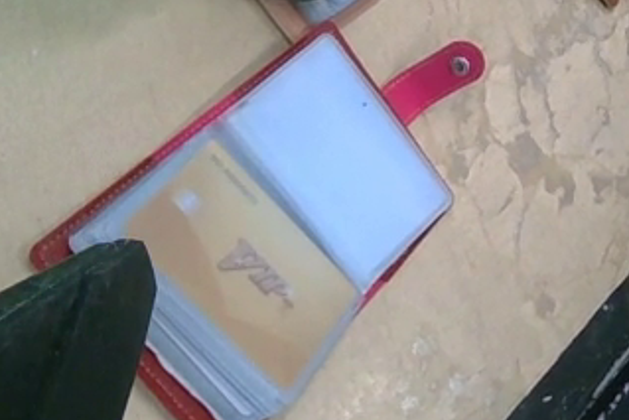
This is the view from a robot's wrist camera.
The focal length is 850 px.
<question>How long is the pale blue-grey pocket in reality? Round it.</question>
<answer>9 cm</answer>
<question>Confirm or deny: the pale blue-grey pocket is wider than 9 cm. (yes/no)</question>
<answer>No</answer>
<question>how far between the pale blue-grey pocket at [344, 146] and the tan-orange credit card at [235, 259]
Round it.</question>
<answer>7 cm</answer>
<question>Can you tell how far the pale blue-grey pocket is from the camera? Round it.</question>
<answer>36 cm</answer>
<question>Tell me the distance from the camera to the tan-orange credit card. Round it.</question>
<answer>32 cm</answer>
